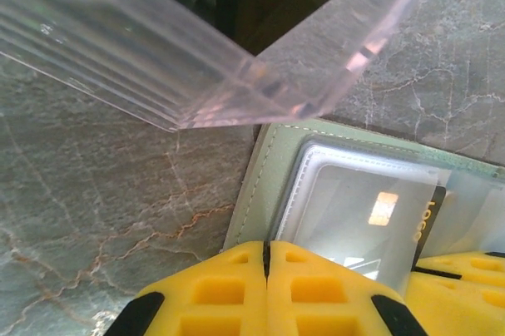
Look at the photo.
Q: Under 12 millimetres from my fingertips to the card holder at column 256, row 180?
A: no
